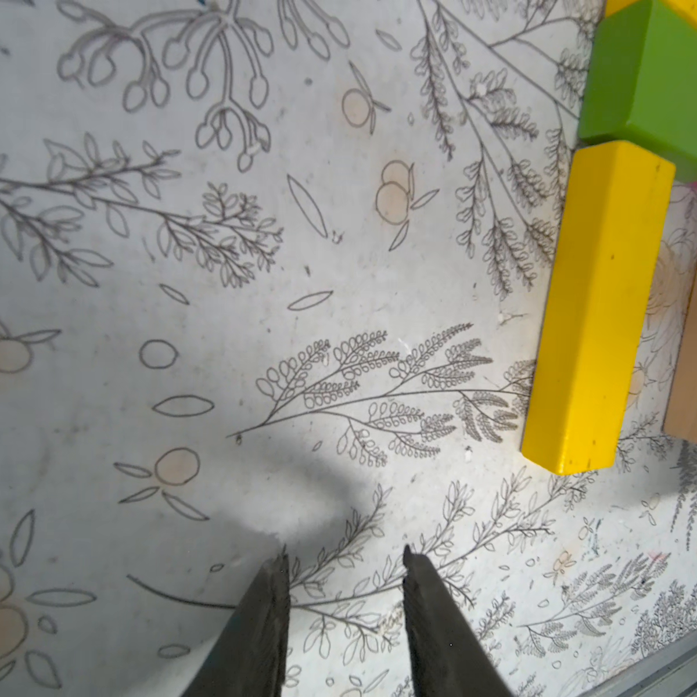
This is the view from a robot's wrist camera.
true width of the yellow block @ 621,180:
2.9 cm.
